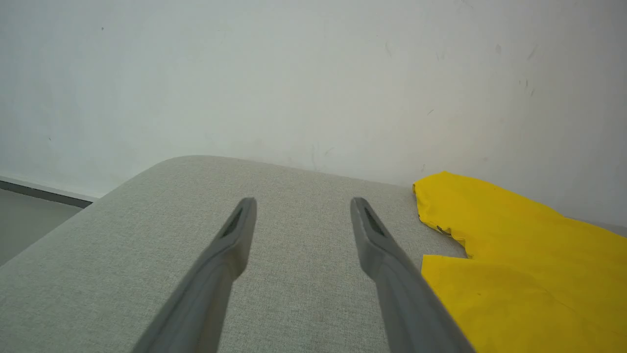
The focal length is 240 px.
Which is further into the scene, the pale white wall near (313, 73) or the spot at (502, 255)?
The more distant is the pale white wall near (313, 73).
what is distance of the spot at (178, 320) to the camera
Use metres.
I'd say 0.055 metres.
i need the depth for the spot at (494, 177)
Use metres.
Its depth is about 0.551 metres.
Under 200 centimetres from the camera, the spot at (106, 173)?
Yep.
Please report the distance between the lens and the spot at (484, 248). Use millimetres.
Close to 289 millimetres.
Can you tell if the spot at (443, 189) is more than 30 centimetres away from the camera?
Yep.
